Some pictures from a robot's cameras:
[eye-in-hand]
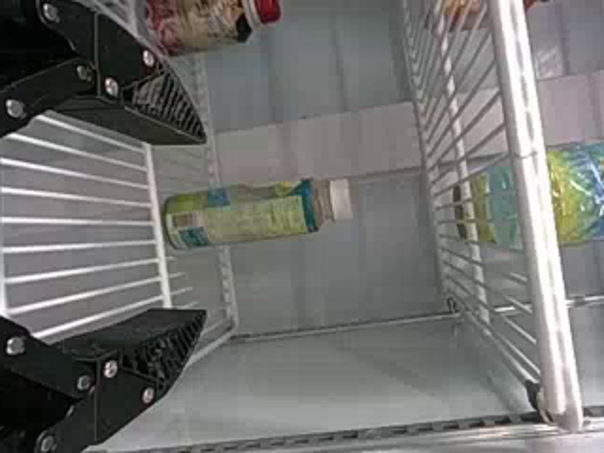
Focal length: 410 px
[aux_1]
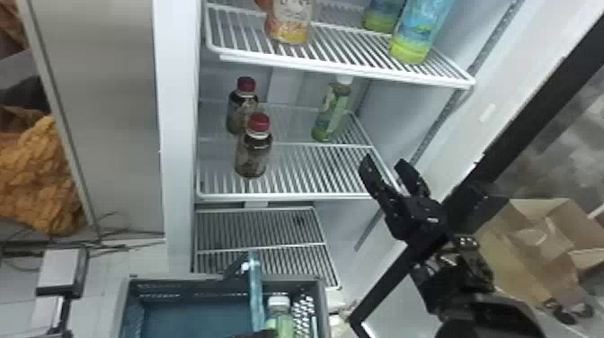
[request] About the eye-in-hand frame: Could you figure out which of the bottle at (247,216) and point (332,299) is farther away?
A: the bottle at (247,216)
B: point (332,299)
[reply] B
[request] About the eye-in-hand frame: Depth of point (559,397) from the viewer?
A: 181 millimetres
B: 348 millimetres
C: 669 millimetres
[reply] A
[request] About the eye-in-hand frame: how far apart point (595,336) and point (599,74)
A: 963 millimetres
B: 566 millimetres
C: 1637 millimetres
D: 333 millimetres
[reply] D
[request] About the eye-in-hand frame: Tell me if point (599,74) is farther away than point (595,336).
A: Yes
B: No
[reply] A
